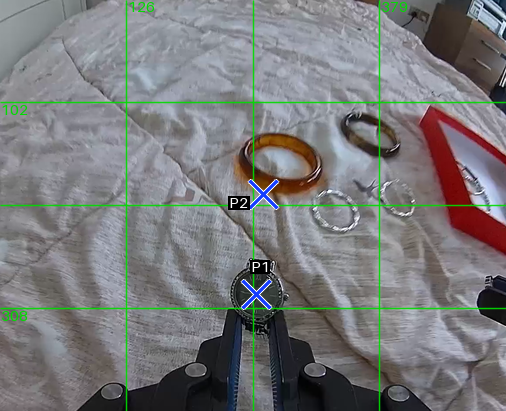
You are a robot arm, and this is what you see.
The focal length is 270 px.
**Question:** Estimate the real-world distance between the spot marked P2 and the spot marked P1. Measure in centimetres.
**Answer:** 12.1 cm

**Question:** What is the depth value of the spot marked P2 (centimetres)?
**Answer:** 21.9 cm

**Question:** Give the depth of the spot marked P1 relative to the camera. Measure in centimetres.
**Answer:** 10.7 cm

